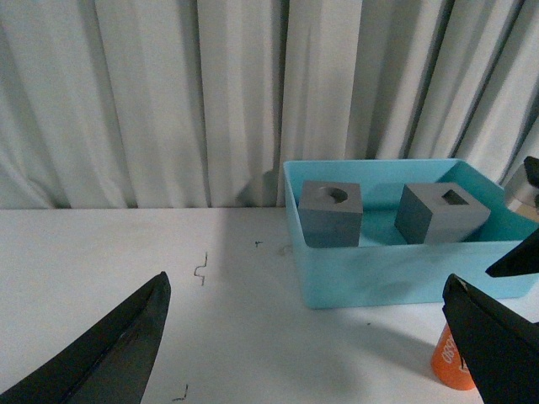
Q: How far does the square-recess cube at (436, 212) sit from the gripper fingertips? Answer in centimetres.
A: Roughly 42.7 cm.
Q: What's the sideways correction so the jaws line up with the blue box at (384, 271)? Answer in centimetres.
A: Right by 12.5 cm.
Q: Say the depth of the blue box at (384, 271). Answer in centimetres.
A: Roughly 38.9 cm.
